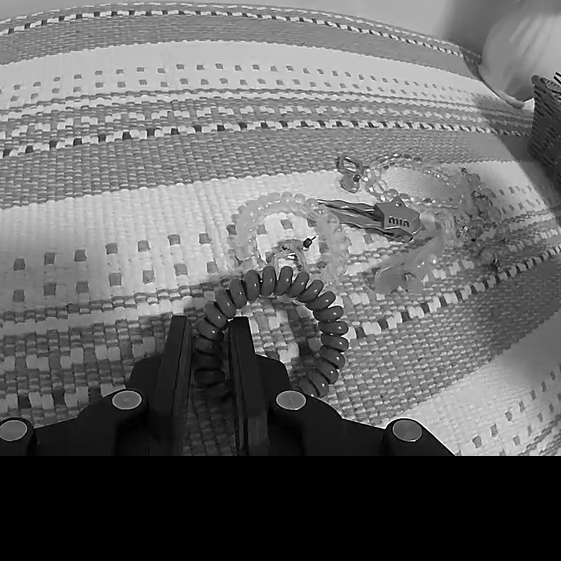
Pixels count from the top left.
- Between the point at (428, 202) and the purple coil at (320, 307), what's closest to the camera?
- the purple coil at (320, 307)
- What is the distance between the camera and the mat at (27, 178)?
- 0.145 meters
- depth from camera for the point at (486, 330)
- 0.166 meters
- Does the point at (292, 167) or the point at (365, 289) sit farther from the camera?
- the point at (292, 167)
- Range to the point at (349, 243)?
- 0.173 meters
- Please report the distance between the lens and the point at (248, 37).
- 0.254 meters
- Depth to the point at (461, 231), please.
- 0.203 meters
